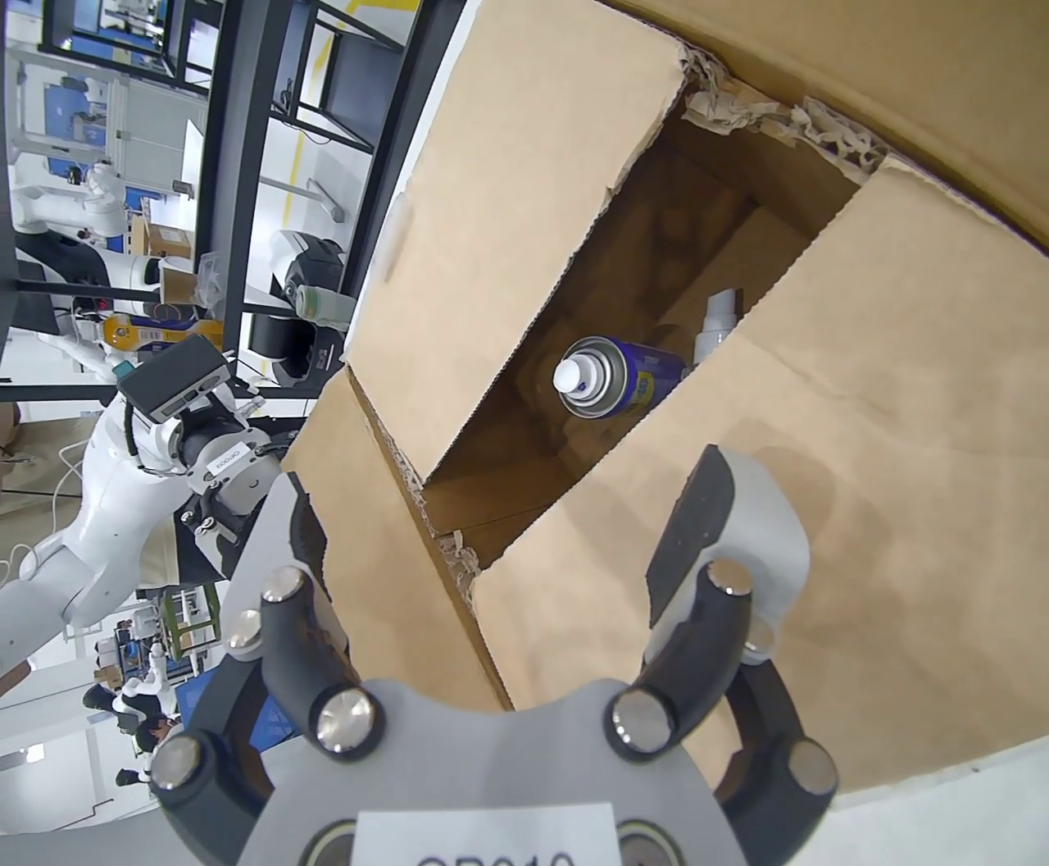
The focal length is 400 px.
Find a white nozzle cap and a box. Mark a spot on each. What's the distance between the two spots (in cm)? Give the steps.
White nozzle cap: pixel (577, 377), depth ≈ 19.8 cm
Box: pixel (905, 296), depth ≈ 7.7 cm
Difference across the image ≈ 5.2 cm
Depth difference = 19.8 - 7.7 = 12.1 cm
Distance = √(difference across the image² + depth difference²) = √(5.2² + 12.1²) = 13.2 cm
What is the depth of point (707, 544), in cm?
7.9
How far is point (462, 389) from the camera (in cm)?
18.8
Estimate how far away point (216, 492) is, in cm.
31.5
